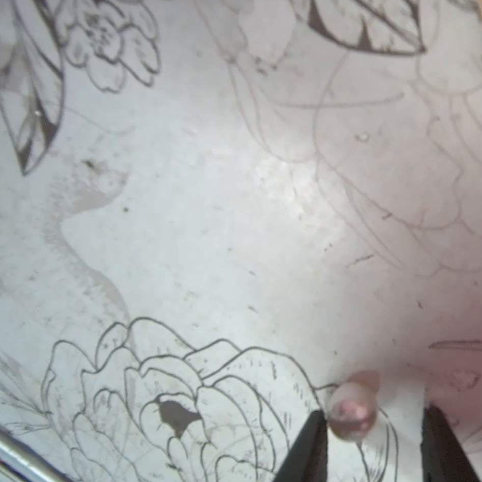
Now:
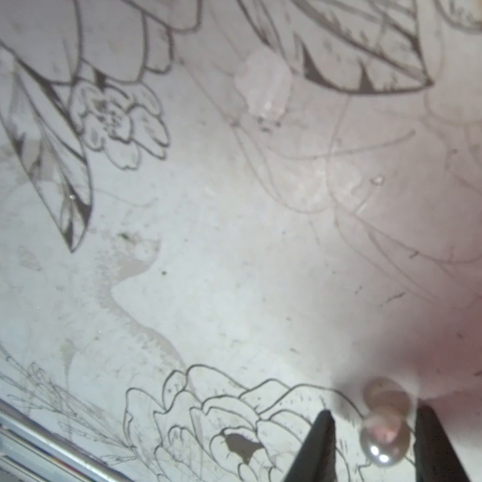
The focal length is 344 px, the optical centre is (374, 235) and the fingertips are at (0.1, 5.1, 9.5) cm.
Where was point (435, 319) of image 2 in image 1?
[399, 285]
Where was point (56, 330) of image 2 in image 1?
out of view
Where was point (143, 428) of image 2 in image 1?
[65, 390]
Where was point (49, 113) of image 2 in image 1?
[31, 18]
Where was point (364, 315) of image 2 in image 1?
[329, 275]
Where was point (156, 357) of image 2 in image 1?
[98, 305]
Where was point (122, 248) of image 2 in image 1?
[84, 177]
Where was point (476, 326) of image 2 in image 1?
[435, 295]
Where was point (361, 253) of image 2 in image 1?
[336, 210]
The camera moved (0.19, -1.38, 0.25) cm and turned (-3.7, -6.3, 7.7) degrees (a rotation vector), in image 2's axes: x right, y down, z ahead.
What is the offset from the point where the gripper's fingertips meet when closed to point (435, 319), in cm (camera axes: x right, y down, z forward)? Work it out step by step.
Match in image 1: (399, 285)
Lens distortion: small
With the camera's turn undone = (399, 285) rotated by (3.7, 6.3, -7.7) degrees = (442, 257)
Shift in y = 257 - 319 = -62 px
Pixels from centre = 257 - 235 = 22 px
Depth = (focal length * move down - pixels from centre * move ahead) / shift = (344 * (-1.38) - 22 * 0.25) / (-62) = (-474.72 - 5.5) / (-62) = -480.22 / (-62) = 7.7 cm
Right of the camera = (x - centre x) * depth / focal length = (435 - 374) * 7.7 / 344 = 1.4 cm
Down from the camera = (y - centre y) * depth / focal length = (319 - 235) * 7.7 / 344 = 1.9 cm
Offset = (right, down, depth) - fingertips = (1.4, 1.9, 7.7) - (0.1, 5.1, 9.5) = (1.3, -3.2, -1.8) cm
Between the fingers? no
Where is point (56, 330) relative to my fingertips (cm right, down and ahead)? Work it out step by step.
Match in image 1: out of view, so can't triangulate
Estimated depth: about 11.7 cm
Right of the camera: about -10.8 cm
Down from the camera: about 3.0 cm
Offset = (right, down, depth) - fingertips = (-10.8, 3.0, 11.7) - (0.1, 5.1, 9.5) = (-10.9, -2.1, 2.2) cm
Between the fingers? no
